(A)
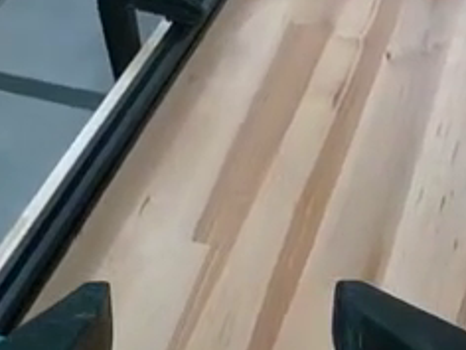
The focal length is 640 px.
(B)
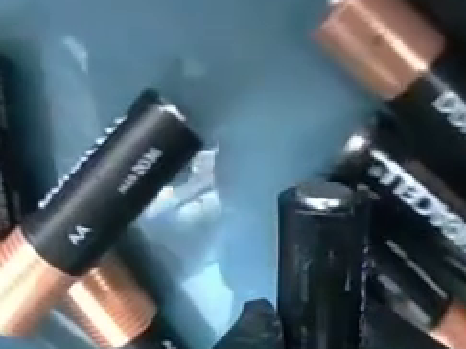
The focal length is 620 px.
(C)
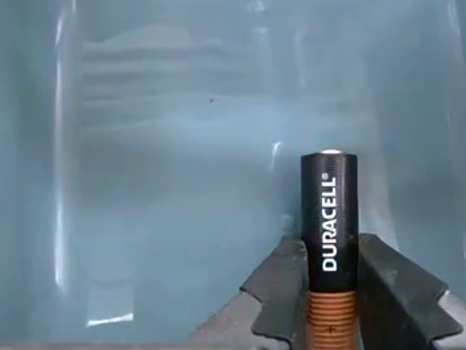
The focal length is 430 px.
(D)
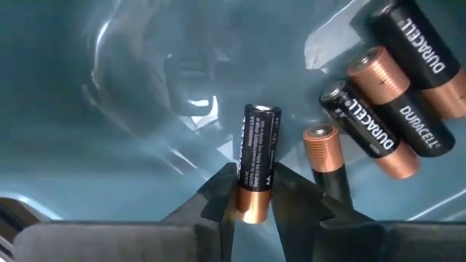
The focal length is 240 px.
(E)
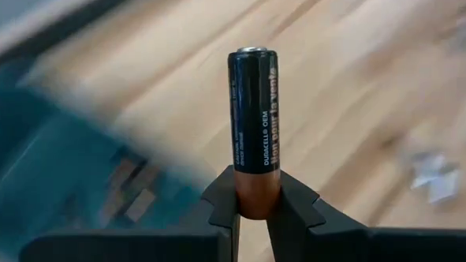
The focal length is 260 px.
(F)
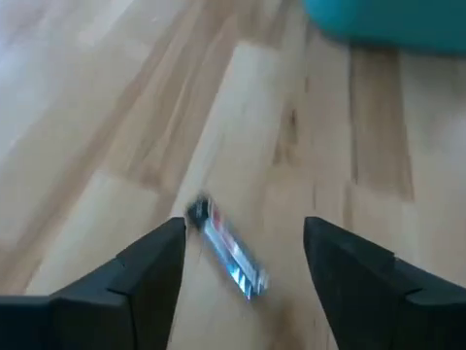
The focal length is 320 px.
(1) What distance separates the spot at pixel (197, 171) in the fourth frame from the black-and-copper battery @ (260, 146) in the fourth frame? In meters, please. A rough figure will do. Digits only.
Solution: 0.05
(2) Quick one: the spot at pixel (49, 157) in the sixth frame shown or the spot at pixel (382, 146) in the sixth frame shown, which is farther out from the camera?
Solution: spot at pixel (382, 146) in the sixth frame shown
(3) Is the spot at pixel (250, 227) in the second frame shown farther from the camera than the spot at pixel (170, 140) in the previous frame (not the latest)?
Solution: no
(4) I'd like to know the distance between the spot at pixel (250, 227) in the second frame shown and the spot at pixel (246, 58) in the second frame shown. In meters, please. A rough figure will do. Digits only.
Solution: 0.03
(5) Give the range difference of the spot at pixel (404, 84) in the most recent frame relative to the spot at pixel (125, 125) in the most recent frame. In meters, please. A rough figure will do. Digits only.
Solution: 0.07
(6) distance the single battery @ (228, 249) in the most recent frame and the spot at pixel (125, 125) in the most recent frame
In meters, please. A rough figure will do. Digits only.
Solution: 0.09
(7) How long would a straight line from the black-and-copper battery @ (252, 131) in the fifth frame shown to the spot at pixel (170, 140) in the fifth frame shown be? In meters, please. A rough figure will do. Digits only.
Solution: 0.22
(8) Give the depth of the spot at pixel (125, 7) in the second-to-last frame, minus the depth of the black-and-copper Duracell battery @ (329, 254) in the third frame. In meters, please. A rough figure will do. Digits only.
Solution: 0.20
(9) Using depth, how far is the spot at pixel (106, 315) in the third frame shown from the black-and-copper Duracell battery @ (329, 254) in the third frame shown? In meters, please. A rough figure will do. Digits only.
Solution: 0.06
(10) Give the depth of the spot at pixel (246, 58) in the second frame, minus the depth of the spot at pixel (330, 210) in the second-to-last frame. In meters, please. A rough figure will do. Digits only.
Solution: 0.04
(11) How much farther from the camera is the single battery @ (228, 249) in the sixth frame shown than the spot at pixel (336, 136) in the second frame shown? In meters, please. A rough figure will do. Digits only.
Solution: 0.04
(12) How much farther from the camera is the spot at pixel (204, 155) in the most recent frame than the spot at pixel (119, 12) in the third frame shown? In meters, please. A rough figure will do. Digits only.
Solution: 0.04
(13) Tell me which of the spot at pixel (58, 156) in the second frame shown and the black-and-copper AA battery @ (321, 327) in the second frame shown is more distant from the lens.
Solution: spot at pixel (58, 156) in the second frame shown
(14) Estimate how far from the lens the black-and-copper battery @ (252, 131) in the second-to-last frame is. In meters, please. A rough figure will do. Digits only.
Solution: 0.08
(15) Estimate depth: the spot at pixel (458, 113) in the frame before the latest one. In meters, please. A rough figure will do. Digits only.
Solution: 0.38
